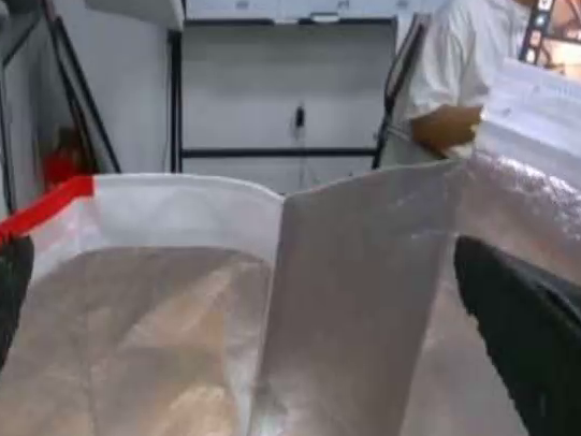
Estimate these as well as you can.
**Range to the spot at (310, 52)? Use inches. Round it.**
about 114 inches

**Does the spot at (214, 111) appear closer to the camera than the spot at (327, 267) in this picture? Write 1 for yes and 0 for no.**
0

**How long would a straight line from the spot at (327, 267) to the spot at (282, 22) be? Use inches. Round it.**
about 94 inches

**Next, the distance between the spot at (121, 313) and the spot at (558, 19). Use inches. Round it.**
about 45 inches

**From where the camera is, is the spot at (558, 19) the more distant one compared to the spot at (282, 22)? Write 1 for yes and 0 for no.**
0

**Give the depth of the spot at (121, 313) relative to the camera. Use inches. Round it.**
about 10 inches

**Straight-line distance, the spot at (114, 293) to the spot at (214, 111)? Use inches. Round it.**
about 104 inches

